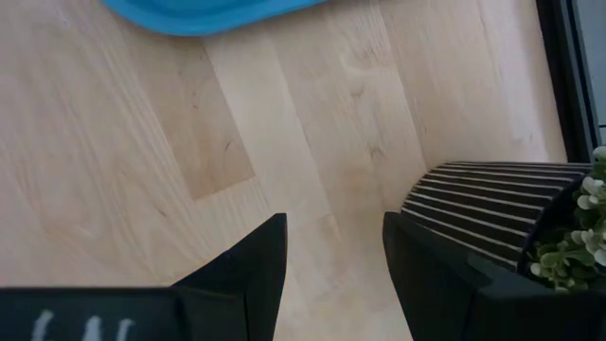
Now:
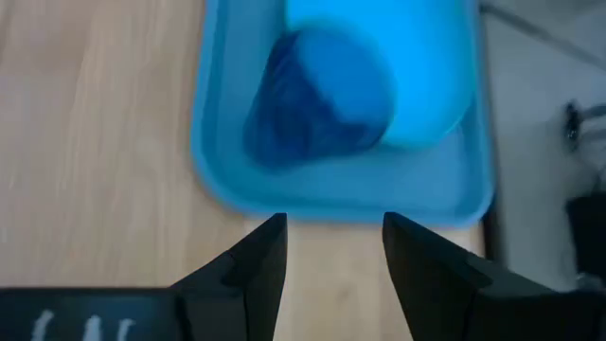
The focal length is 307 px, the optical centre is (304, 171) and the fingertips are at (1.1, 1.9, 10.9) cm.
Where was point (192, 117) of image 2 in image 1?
out of view
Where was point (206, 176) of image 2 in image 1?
[124, 7]
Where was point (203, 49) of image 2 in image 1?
out of view
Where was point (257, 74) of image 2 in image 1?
out of view
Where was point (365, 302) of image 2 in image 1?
[386, 94]
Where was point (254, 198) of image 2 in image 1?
[202, 14]
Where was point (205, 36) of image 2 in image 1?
out of view
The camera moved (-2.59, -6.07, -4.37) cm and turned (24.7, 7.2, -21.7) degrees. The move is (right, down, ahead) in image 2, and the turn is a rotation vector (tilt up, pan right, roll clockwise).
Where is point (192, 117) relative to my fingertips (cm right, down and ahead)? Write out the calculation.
In image 1: out of view, so can't triangulate
Estimated depth: about 25.6 cm
Right of the camera = (x - centre x) * depth / focal length = (192 - 304) * 25.6 / 307 = -9.3 cm
Down from the camera = (y - centre y) * depth / focal length = (117 - 171) * 25.6 / 307 = -4.5 cm
Offset = (right, down, depth) - fingertips = (-9.3, -4.5, 25.6) - (1.1, 1.9, 10.9) = (-10.4, -6.4, 14.7) cm
Would the fingertips close on that exact spot? no
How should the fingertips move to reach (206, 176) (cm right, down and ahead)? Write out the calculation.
In image 1: (124, 7)
Lens distortion: small
Without the rotation = (124, 7) rotated by (-24.7, -7.2, 21.7) degrees = (148, 91)
Shift in y = 91 - 176 = -85 px
Pixels from centre = 91 - 171 = -80 px
Depth = (focal length * move down - pixels from centre * move ahead) / shift = (307 * (-6.07) - (-80) * (-4.37)) / (-85) = (-1863.49 - 349.6) / (-85) = -2213.09 / (-85) = 26.0 cm
Right of the camera = (x - centre x) * depth / focal length = (206 - 304) * 26.0 / 307 = -8.3 cm
Down from the camera = (y - centre y) * depth / focal length = (176 - 171) * 26.0 / 307 = 0.4 cm
Offset = (right, down, depth) - fingertips = (-8.3, 0.4, 26.0) - (1.1, 1.9, 10.9) = (-9.4, -1.5, 15.1) cm
Would the fingertips close on that exact spot? no
